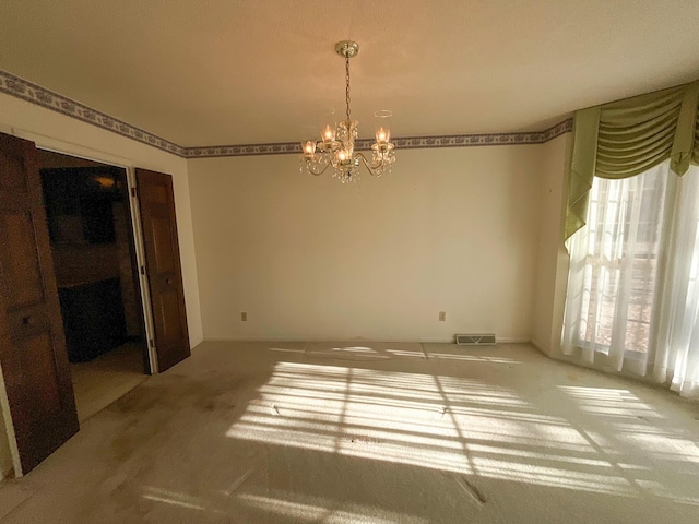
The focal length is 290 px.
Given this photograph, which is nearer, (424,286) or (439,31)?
(439,31)

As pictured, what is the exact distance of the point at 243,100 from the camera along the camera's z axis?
92.5 inches

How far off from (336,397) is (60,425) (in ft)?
6.59

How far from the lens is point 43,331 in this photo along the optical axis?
1.93 metres

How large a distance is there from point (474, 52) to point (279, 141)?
2.41m

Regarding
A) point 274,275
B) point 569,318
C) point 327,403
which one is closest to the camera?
point 327,403

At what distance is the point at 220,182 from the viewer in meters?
3.68

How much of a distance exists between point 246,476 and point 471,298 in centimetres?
299

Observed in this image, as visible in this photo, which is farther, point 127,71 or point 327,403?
point 327,403

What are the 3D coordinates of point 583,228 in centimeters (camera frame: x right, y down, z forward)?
(237, -34, 290)

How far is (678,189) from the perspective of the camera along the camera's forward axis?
2.31 meters

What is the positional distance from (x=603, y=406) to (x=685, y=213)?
5.52ft

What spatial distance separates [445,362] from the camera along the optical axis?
3.17 metres

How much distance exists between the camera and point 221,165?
365cm

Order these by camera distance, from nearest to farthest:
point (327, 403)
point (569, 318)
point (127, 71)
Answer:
1. point (127, 71)
2. point (327, 403)
3. point (569, 318)

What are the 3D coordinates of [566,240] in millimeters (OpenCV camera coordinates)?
(2241, -220, 2959)

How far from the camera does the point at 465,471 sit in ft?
5.80

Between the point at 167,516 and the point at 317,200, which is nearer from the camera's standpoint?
the point at 167,516

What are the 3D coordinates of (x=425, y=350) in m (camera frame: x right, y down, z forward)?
(0.92, 1.08, 3.48)

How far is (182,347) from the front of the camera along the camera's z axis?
3.40 m

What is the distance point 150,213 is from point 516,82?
352 cm

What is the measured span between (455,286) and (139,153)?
3.86 m

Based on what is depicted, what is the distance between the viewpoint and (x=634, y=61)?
190 cm
